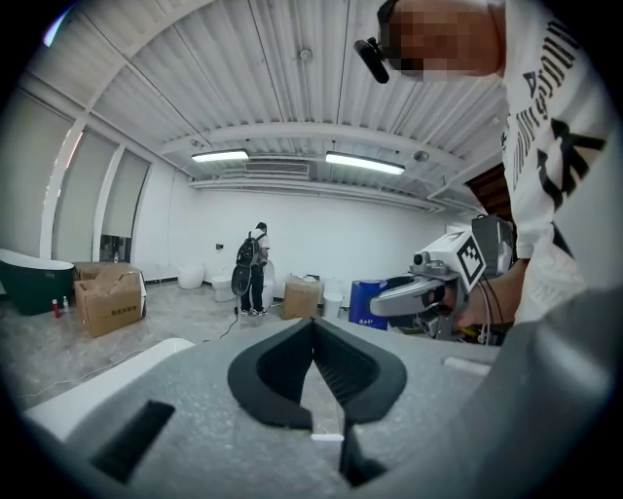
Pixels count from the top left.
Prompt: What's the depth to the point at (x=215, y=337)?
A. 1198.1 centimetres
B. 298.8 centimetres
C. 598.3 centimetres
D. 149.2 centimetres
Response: D. 149.2 centimetres

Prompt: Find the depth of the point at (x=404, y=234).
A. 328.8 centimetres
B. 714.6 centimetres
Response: A. 328.8 centimetres

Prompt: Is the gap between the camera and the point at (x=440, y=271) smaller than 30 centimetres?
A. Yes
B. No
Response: A. Yes

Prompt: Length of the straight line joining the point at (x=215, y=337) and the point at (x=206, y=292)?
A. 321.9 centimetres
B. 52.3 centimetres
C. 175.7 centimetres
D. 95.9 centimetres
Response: C. 175.7 centimetres

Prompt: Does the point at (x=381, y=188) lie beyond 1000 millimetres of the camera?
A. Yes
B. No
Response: A. Yes

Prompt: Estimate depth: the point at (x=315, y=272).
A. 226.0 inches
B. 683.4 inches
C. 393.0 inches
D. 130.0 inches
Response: D. 130.0 inches

